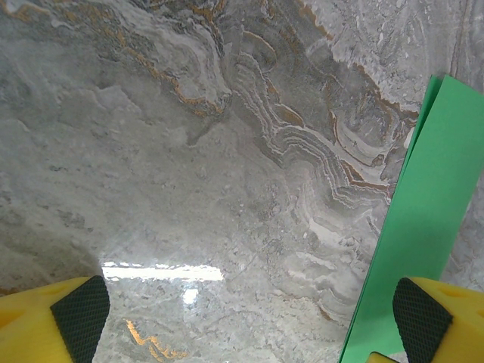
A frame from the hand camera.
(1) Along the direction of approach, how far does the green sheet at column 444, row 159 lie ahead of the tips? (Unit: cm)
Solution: About 11.1 centimeters.
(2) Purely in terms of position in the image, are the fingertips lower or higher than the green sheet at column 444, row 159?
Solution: In the image, the fingertips appear lower than the green sheet at column 444, row 159.
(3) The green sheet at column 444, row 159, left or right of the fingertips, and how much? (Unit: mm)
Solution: Something like 126 millimeters to the right.
